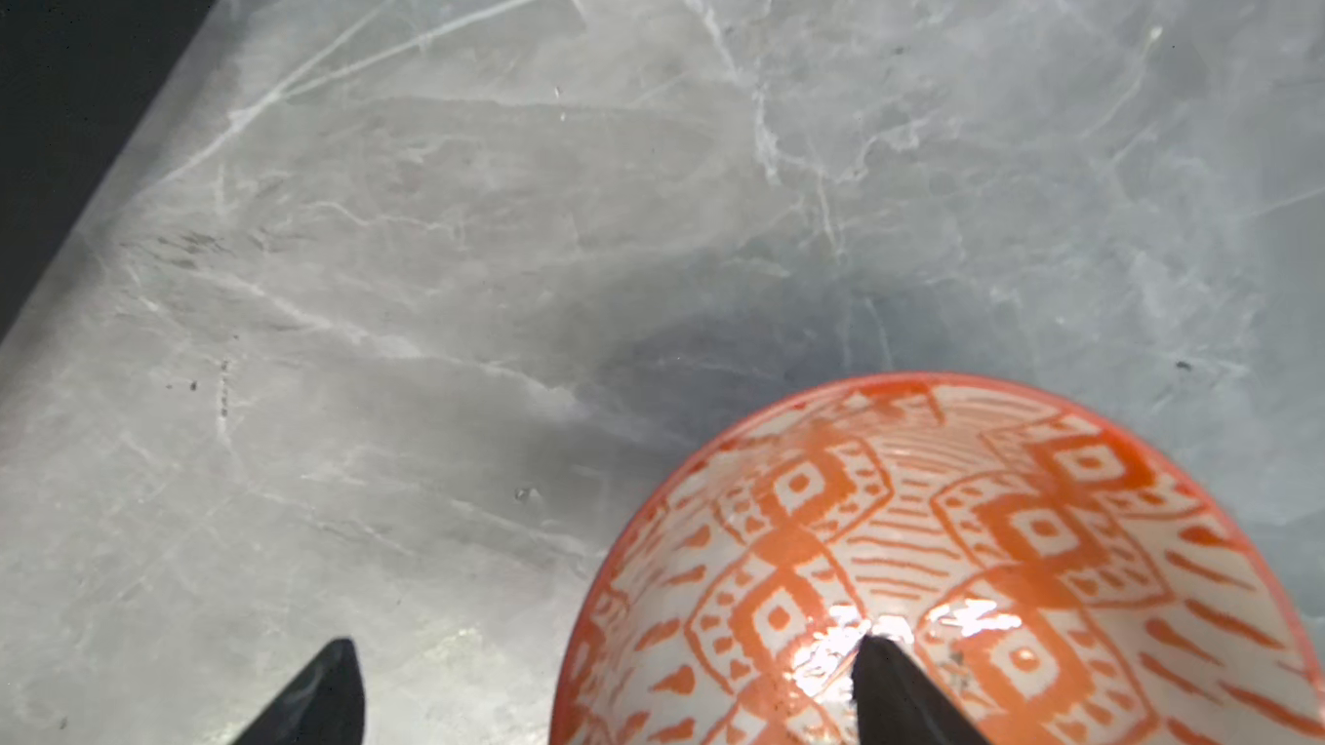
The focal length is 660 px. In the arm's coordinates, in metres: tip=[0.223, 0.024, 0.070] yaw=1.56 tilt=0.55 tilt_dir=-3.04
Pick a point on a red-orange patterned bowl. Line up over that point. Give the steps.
Red-orange patterned bowl: pixel (1031, 540)
Spot straight below the gripper: (602, 653)
Offset right in the picture ≈ 0.083 m
Offset up in the picture ≈ 0.009 m
Picture right, in the arm's axes = (cos(yaw), sin(yaw)) = (cos(1.56), sin(1.56)) = (0.011, 1.000)
Picture up, in the arm's axes = (-sin(yaw), cos(yaw)) = (-1.000, 0.011)
Move = offset right * picture right + offset up * picture up = 0.083 * (0.011, 1.000) + 0.009 * (-1.000, 0.011) = (-0.008, 0.083) m
Goal = tip + move = (0.223, 0.024) + (-0.008, 0.083) = (0.215, 0.107) m
Distance to move = sqrt((-0.008)^2 + 0.083^2) = 0.083 m
Lined up to begin with (within 0.02 m)? 0.083 >= 0.02, so no
